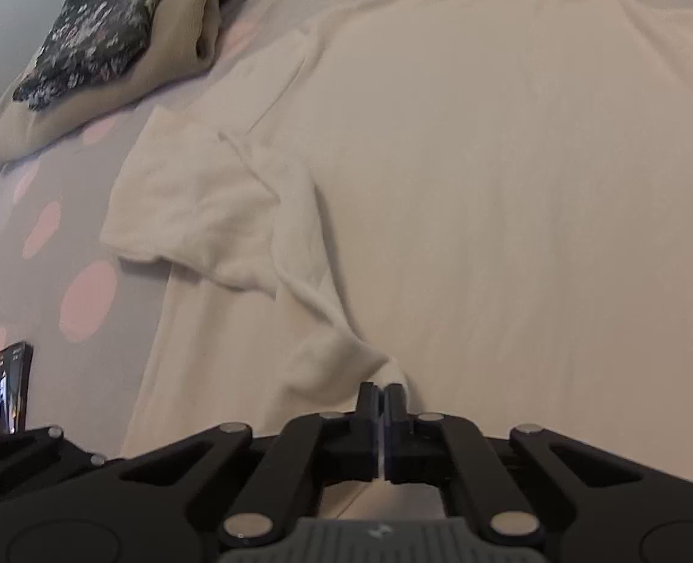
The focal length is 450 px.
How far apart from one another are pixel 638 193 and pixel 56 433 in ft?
1.06

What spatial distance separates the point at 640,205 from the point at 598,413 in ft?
0.37

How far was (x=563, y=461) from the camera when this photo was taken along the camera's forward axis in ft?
0.25

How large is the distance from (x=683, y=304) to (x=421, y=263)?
0.434 ft

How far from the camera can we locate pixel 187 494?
0.06 metres

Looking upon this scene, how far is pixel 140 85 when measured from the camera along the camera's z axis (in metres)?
0.42

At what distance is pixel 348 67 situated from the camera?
1.077 ft

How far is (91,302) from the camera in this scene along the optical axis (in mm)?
325

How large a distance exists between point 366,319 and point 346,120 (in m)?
0.15

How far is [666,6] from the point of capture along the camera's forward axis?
0.836 feet

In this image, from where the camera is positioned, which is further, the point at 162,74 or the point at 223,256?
the point at 162,74

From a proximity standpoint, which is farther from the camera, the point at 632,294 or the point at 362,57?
the point at 362,57

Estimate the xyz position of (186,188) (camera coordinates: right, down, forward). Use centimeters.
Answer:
(-11.0, -6.3, 29.6)

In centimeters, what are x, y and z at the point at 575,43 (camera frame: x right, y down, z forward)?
(16.0, -17.2, 26.3)

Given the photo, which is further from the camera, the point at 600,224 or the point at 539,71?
the point at 539,71

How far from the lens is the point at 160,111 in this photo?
36.0cm

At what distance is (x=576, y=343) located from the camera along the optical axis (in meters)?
0.18

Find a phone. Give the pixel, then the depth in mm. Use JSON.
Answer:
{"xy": [9, 386], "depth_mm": 326}
